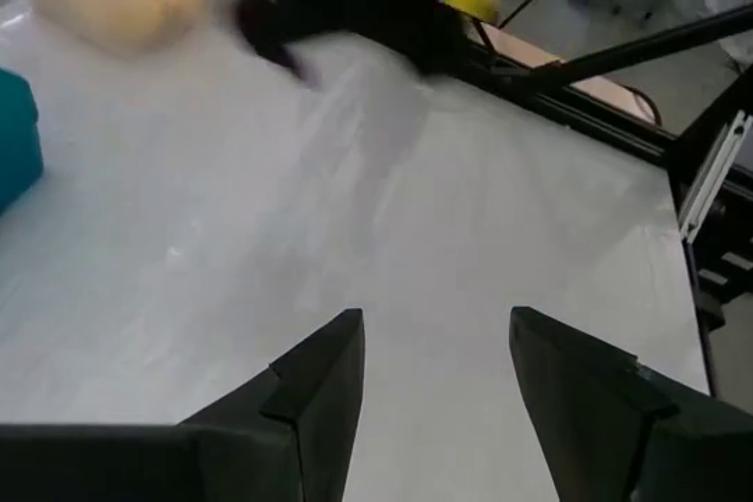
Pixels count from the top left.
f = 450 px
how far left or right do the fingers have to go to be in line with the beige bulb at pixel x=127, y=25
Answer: Roughly 24.8 centimeters left.
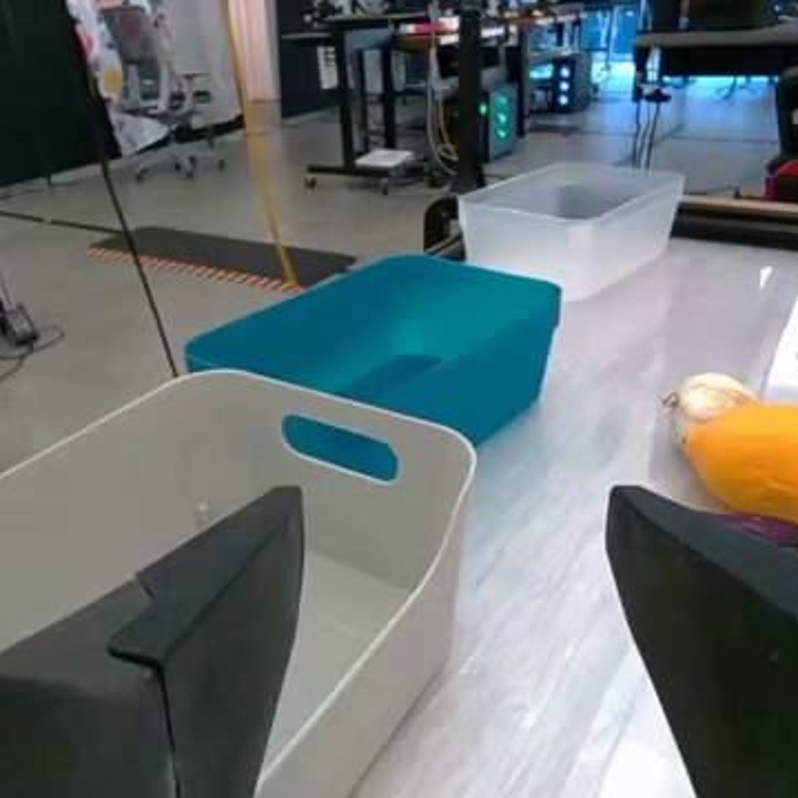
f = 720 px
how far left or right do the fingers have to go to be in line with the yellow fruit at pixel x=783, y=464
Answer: Roughly 15.5 centimeters right.
